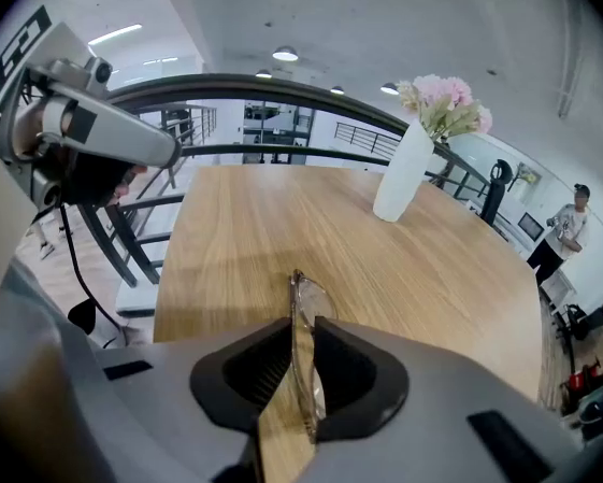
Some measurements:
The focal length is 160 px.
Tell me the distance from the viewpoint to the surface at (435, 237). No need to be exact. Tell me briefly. Its depth is about 0.31 meters.
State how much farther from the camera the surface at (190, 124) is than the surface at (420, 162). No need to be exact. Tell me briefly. It's 1.68 meters deeper.
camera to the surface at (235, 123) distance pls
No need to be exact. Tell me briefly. Its depth is about 4.12 meters.
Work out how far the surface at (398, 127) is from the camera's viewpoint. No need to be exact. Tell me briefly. Estimated at 0.60 meters.
